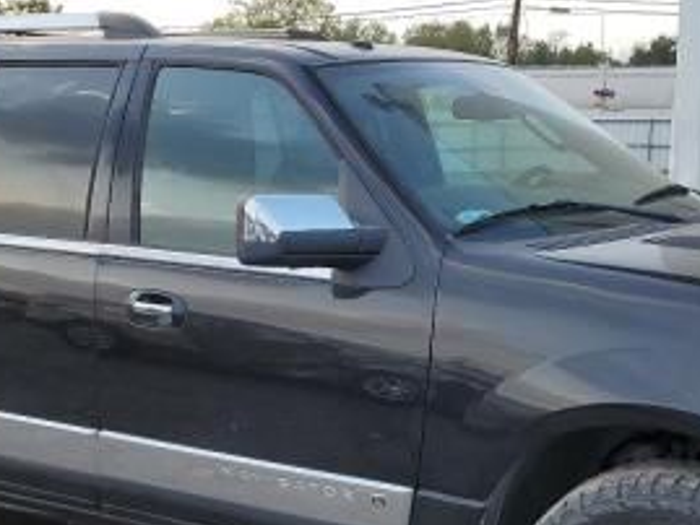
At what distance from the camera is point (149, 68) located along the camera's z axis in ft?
14.6

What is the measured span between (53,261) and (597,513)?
191cm

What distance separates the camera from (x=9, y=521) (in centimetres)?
576

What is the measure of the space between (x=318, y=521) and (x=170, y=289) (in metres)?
0.80

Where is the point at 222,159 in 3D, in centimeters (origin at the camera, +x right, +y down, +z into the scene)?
(-37, -29, 423)

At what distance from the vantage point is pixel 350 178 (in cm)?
393

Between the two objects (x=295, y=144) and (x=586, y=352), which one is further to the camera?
(x=295, y=144)

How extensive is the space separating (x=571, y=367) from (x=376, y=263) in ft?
2.07

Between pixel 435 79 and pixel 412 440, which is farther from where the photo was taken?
pixel 435 79

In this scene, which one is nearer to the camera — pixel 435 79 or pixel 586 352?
pixel 586 352

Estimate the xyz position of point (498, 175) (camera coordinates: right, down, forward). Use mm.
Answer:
(427, -250, 4166)

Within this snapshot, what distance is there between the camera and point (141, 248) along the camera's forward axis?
4281 millimetres

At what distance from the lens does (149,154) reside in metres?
4.36

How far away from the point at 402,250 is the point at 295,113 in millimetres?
587

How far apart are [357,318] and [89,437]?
1.07m

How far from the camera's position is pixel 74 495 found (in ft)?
14.8

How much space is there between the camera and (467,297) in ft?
12.0

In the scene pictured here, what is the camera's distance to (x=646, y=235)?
156 inches

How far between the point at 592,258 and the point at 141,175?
1433 mm

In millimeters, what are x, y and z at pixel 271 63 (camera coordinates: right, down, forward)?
(-222, -567, 4206)

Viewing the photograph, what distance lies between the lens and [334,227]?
12.1 ft
